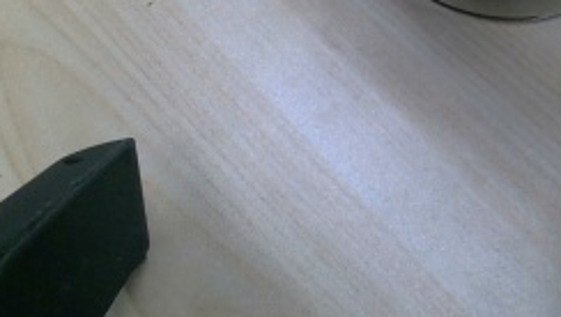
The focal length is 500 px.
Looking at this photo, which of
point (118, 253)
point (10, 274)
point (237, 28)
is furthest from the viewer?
point (237, 28)

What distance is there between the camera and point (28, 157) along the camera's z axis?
11.3cm

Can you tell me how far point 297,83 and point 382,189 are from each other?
3.1 centimetres

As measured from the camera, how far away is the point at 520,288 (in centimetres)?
9.0

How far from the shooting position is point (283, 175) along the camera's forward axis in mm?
105

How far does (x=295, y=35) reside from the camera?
118 millimetres

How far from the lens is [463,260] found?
0.307 feet

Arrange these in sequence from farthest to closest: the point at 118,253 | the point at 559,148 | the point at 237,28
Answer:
the point at 237,28, the point at 559,148, the point at 118,253

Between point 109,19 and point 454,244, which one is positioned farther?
point 109,19

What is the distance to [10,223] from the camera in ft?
0.21

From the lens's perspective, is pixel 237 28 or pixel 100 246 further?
pixel 237 28

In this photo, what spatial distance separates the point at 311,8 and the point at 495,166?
0.190 feet

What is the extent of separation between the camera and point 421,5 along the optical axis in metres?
0.12

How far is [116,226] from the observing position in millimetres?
79

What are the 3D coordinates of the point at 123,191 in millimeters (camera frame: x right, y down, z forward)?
(-24, 5, 80)

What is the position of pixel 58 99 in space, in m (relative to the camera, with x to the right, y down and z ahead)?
(-0.049, -0.013, 0.118)

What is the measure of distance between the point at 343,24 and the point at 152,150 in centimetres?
5.3

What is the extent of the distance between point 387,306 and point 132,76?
7.5 cm

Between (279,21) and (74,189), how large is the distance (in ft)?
0.23

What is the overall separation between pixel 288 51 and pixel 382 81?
23mm

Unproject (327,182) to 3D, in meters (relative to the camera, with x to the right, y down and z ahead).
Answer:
(0.010, 0.005, 0.103)

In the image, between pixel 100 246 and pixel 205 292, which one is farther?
pixel 205 292

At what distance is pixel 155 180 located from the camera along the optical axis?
108 millimetres
